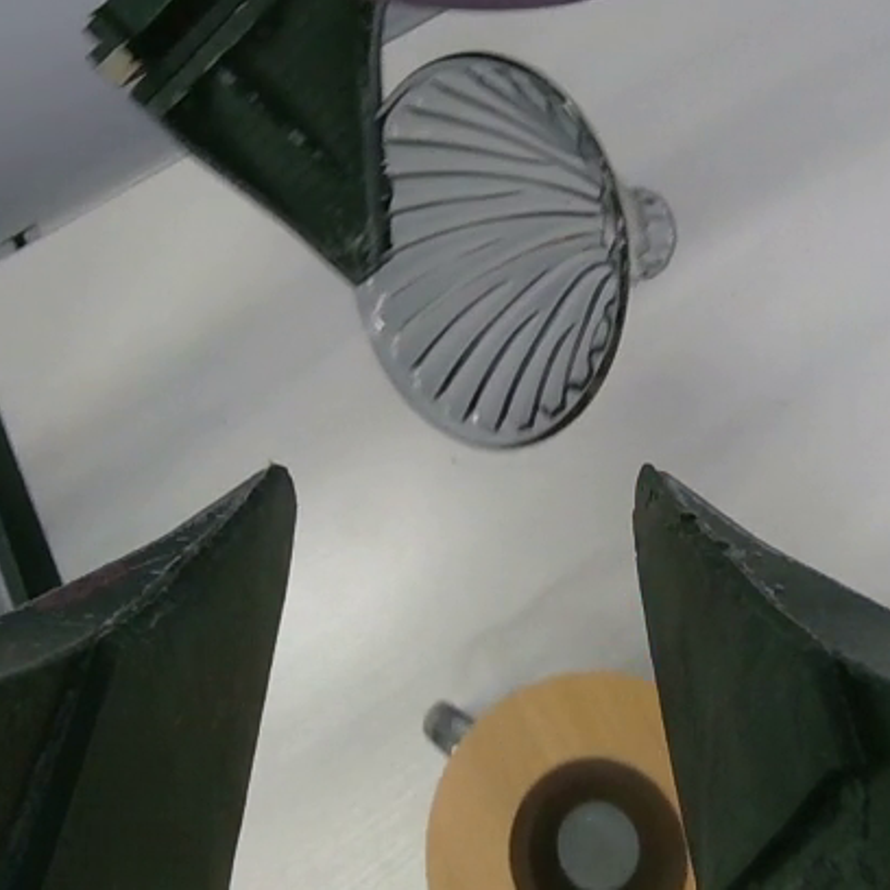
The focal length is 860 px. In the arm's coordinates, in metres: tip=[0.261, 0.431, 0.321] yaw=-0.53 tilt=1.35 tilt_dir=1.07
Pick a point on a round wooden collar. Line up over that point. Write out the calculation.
Round wooden collar: pixel (570, 742)
Spot straight below the gripper: (540, 696)
Error right in the picture ≈ 0.015 m
Error up in the picture ≈ -0.028 m
Picture right, in the arm's axes = (cos(yaw), sin(yaw)) = (cos(-0.53), sin(-0.53)) = (0.863, -0.506)
Picture up, in the arm's axes = (-sin(yaw), cos(yaw)) = (0.506, 0.863)
Move = error right · picture right + error up · picture up = 0.015 · (0.863, -0.506) + (-0.028) · (0.506, 0.863) = (-0.001, -0.032) m
Target = tip + move = (0.261, 0.431) + (-0.001, -0.032) = (0.260, 0.399) m
Length of the move = √((-0.001)² + (-0.032)²) = 0.032 m
Lined up before the move (within 0.02 m)? 0.032 ≥ 0.02, so no
